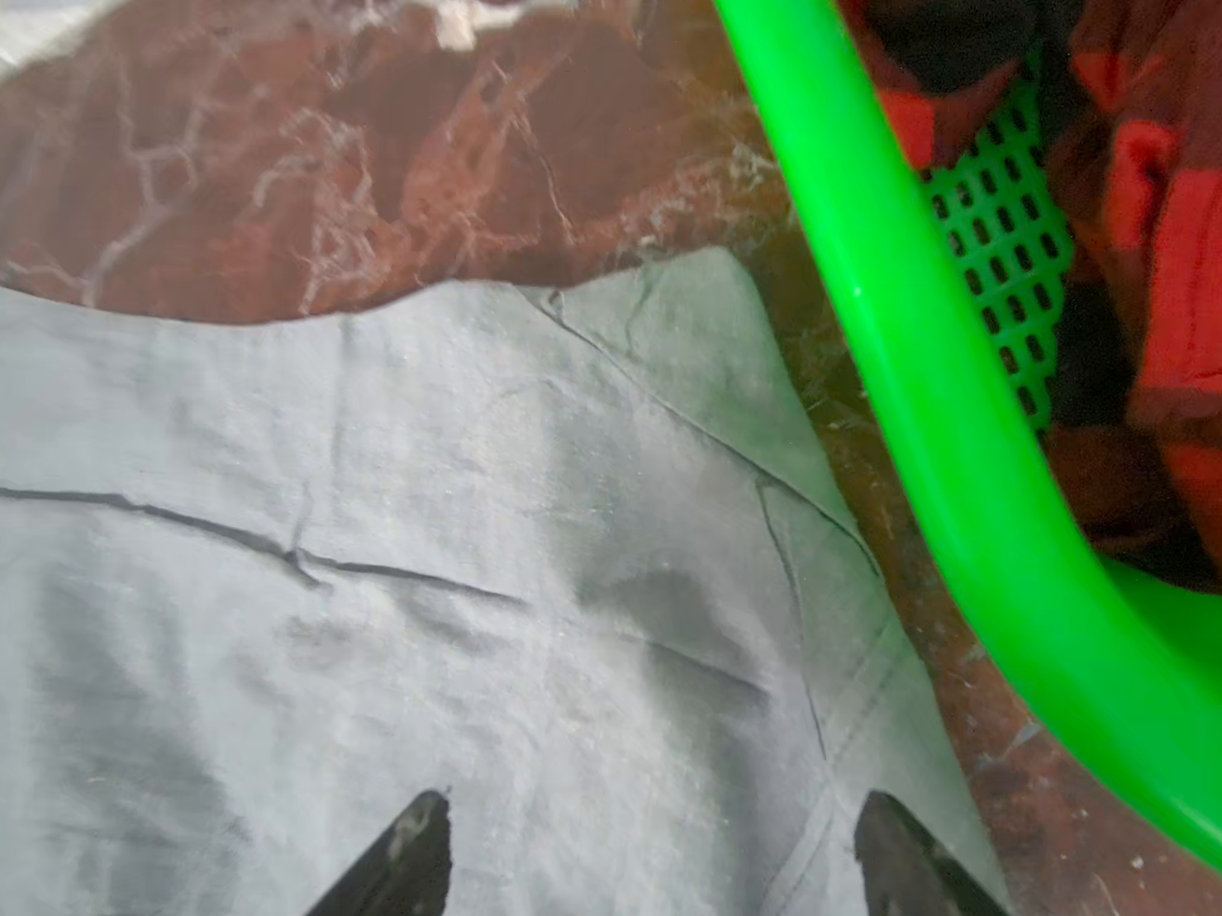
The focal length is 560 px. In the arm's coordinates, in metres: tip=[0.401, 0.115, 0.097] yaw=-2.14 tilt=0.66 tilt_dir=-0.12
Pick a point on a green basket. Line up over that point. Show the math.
Green basket: pixel (947, 430)
Where the gripper would land: (702, 736)
Error right in the image ≈ 0.047 m
Error up in the image ≈ 0.056 m
Image right, in the arm's axes = (cos(yaw), sin(yaw)) = (cos(-2.14), sin(-2.14)) = (-0.539, -0.842)
Image up, in the arm's axes = (-sin(yaw), cos(yaw)) = (0.842, -0.539)
Move = error right · image right + error up · image up = 0.047 · (-0.539, -0.842) + 0.056 · (0.842, -0.539) = (0.022, -0.070) m
Goal = tip + move = (0.401, 0.115) + (0.022, -0.070) = (0.423, 0.045) m
Distance to move = √(0.022² + (-0.070)²) = 0.073 m
Lined up to begin with (within 0.02 m)? 0.073 ≥ 0.02, so no
